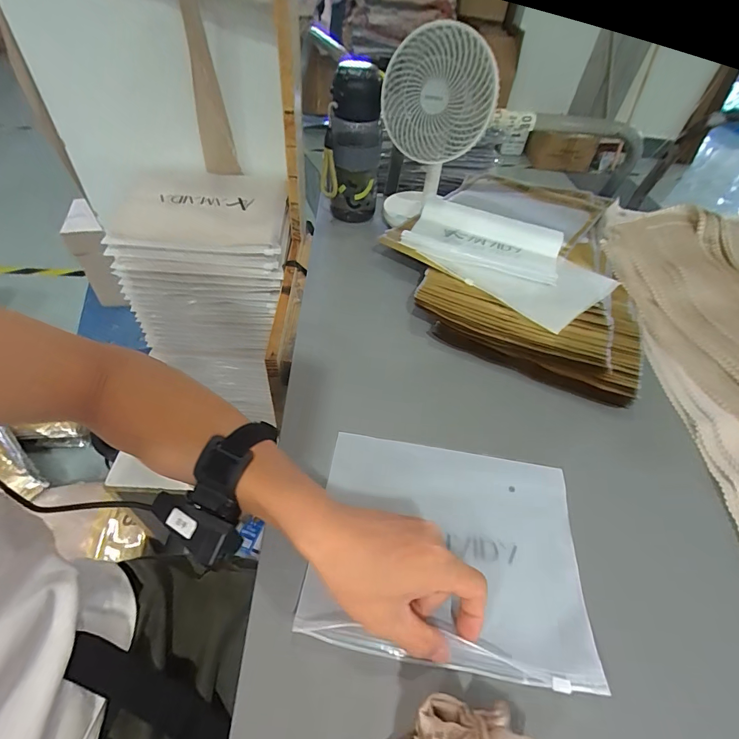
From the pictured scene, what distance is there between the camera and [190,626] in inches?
15.31

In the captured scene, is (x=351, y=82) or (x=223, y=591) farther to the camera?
(x=351, y=82)

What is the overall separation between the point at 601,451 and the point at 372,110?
541 mm

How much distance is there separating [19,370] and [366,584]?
0.894 feet

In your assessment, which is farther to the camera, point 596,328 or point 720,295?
point 720,295

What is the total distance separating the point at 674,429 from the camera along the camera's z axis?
0.41 meters

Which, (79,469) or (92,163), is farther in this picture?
(79,469)

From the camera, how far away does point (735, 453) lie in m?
0.41

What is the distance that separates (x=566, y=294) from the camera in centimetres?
51.8

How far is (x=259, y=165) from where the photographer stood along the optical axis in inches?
22.98

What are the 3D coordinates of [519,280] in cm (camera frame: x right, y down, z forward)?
(20.4, -12.2, 52.9)

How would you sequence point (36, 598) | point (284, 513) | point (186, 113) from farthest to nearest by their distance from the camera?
point (186, 113) → point (36, 598) → point (284, 513)

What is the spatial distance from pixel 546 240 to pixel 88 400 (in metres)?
0.63

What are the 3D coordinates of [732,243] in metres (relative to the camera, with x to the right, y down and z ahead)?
(0.576, -0.201, 0.616)

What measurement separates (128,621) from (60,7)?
0.70 meters

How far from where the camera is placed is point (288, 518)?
271mm

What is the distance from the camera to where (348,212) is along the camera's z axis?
686mm

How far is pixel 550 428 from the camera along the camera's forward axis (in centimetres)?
46.8

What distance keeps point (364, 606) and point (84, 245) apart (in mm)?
1201

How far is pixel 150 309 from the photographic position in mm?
586

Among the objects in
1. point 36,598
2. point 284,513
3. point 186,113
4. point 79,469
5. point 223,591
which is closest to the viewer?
point 284,513

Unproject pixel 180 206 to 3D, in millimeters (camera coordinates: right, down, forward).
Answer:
(-261, -225, 533)

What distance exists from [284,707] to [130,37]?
72.8 cm
